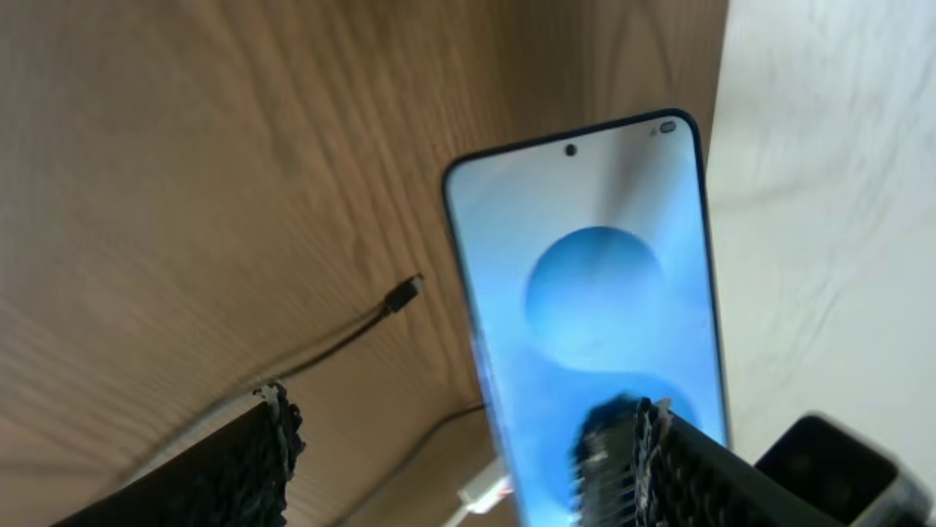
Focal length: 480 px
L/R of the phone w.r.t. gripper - right
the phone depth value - 0.134 m
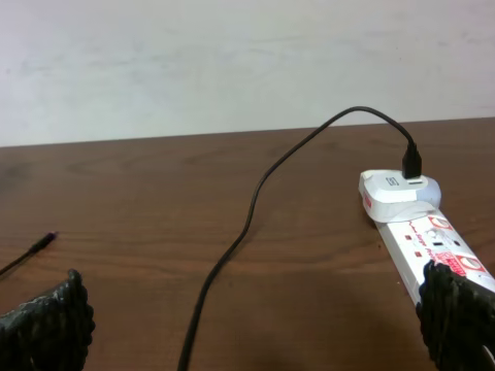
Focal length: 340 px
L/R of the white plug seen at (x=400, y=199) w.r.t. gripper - right
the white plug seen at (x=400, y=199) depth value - 0.317 m
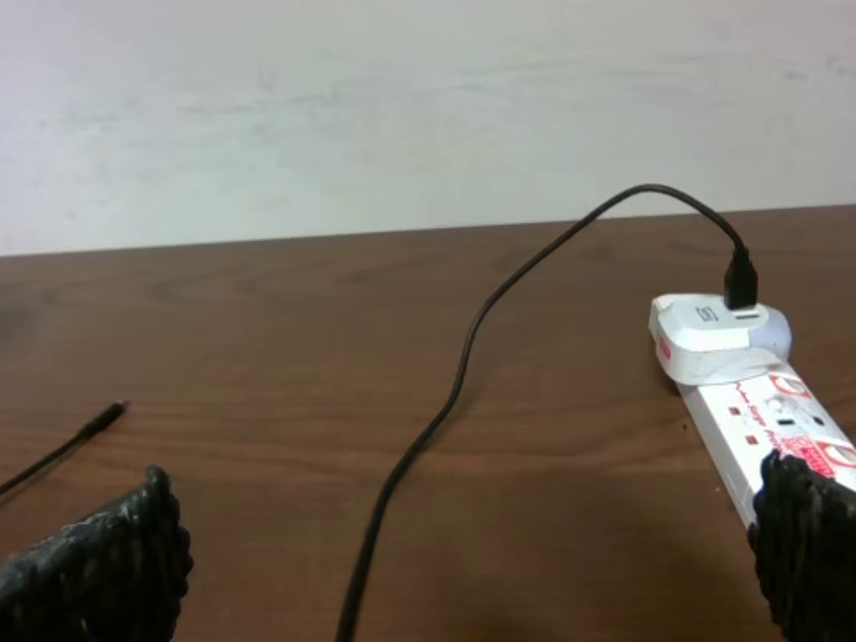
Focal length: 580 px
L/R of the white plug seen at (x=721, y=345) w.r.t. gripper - right
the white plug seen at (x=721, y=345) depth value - 0.317 m
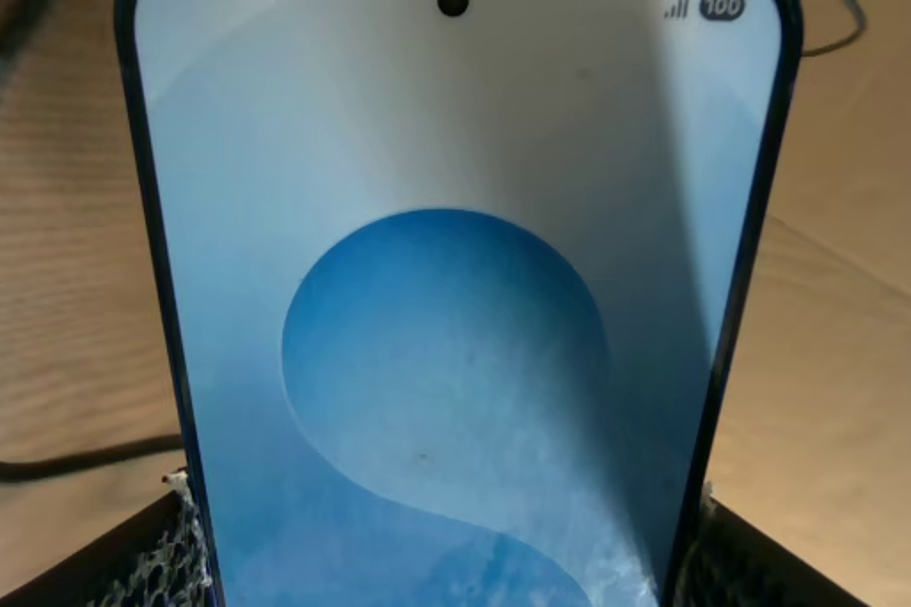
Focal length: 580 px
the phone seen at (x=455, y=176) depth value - 0.072 m
